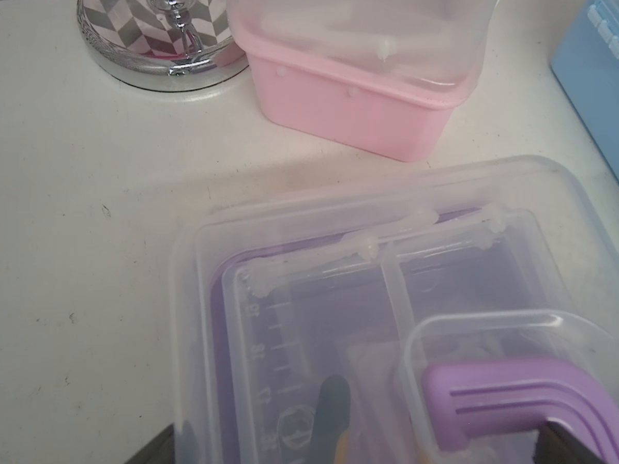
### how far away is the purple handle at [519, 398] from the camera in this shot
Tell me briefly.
7.9 cm or so.

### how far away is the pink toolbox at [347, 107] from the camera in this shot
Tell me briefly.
23.5 cm or so.

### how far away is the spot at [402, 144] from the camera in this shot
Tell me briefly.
25.2 cm or so.

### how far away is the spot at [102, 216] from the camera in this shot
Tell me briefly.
25.0 cm or so.

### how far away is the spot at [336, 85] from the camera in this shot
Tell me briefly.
22.1 cm or so.

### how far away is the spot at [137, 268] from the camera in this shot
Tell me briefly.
23.5 cm or so.

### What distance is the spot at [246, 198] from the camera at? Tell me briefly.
About 25.6 cm.

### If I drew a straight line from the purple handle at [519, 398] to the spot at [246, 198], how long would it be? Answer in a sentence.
My estimate is 20.9 cm.

